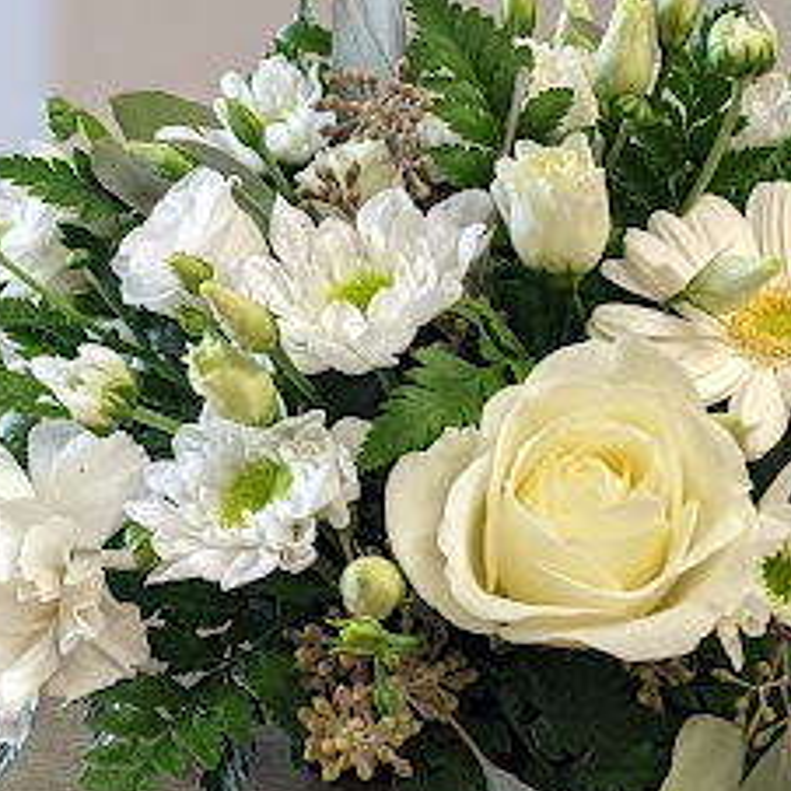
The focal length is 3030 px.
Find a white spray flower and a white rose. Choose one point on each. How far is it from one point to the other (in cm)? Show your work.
White spray flower: at (365, 278), depth ≈ 68.3 cm
White rose: at (582, 509), depth ≈ 63.8 cm
Gap across the image ≈ 6.8 cm
Depth gap = 68.3 - 63.8 = 4.5 cm
Total distance = sqrt(gap across the image^2 + depth gap^2) = sqrt(6.8^2 + 4.5^2) = 8.2 cm
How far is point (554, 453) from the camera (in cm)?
64.8
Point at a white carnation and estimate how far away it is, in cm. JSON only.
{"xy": [29, 575], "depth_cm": 66.6}
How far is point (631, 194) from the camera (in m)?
0.711
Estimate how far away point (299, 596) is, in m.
0.678
